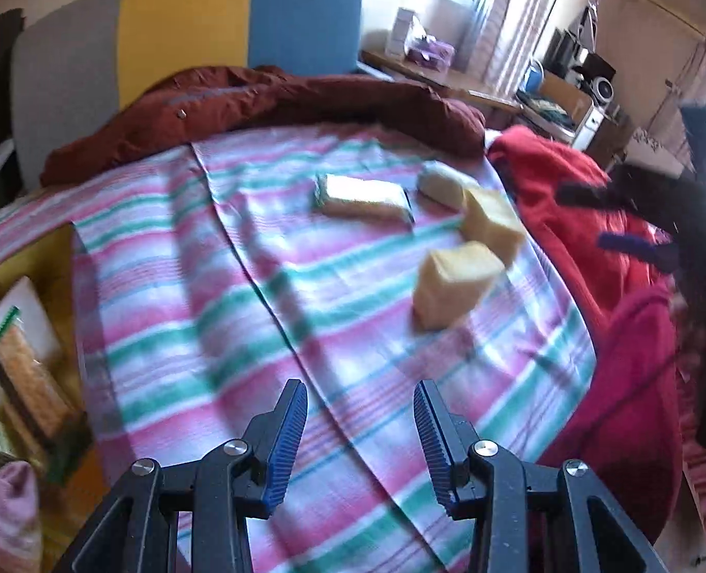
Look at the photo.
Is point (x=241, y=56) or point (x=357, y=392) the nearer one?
point (x=357, y=392)

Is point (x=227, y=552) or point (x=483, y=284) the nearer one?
point (x=227, y=552)

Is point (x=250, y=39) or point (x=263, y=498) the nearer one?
point (x=263, y=498)

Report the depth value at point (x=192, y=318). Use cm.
21.4 cm

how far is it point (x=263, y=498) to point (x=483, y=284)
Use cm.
19.4 cm

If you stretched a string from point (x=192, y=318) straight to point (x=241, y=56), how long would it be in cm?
84.5 cm

